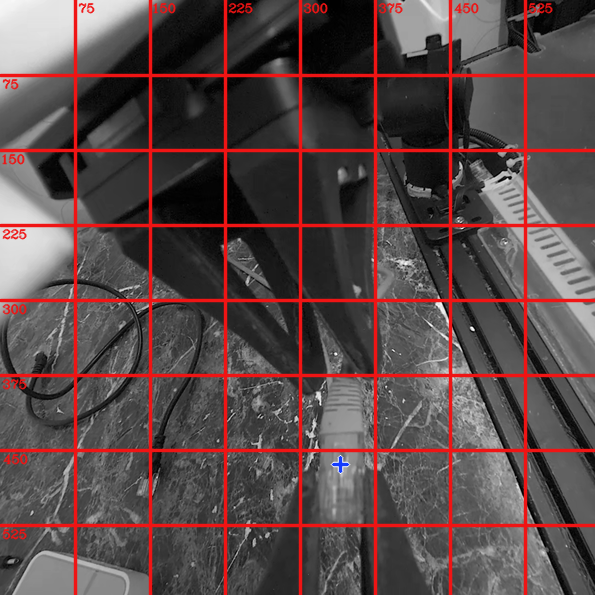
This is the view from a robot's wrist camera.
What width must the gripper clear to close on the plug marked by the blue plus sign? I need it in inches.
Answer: Width-wise, the plug marked by the blue plus sign comes in at 0.5 inches.
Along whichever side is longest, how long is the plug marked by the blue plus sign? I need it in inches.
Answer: The length of the plug marked by the blue plus sign is about 1.9 inches.
